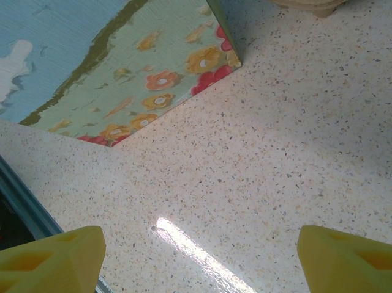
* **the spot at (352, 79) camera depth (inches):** 8.7
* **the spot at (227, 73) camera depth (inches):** 10.8
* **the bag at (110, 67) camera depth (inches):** 8.1
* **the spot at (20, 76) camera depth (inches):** 7.2
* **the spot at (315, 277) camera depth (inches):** 3.2
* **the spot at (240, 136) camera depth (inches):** 10.2
